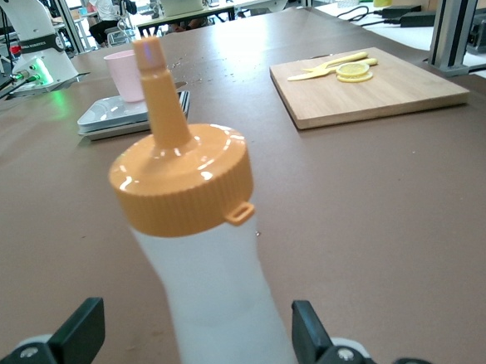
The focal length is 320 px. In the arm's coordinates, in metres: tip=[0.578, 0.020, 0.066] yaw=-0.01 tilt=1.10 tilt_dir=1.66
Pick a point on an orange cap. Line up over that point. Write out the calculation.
Orange cap: pixel (182, 182)
Going straight down, the gripper lands at: (201, 306)
Offset right in the picture ≈ 0.015 m (measured parallel to the ground, though from here the point appears left of the landing spot)
Offset up in the picture ≈ -0.016 m (measured parallel to the ground, though from here the point appears above the landing spot)
Picture right, in the arm's axes = (cos(yaw), sin(yaw)) = (cos(-0.01), sin(-0.01)) = (1.000, -0.010)
Picture up, in the arm's axes = (-sin(yaw), cos(yaw)) = (0.010, 1.000)
Move = offset right * picture right + offset up * picture up = 0.015 * (1.000, -0.010) + (-0.016) * (0.010, 1.000) = (0.015, -0.016) m
New position = tip + move = (0.578, 0.020) + (0.015, -0.016) = (0.593, 0.004) m
Length of the move = sqrt(0.015^2 + (-0.016)^2) = 0.022 m
Lined up before the move (within 0.02 m)? 0.022 >= 0.02, so no
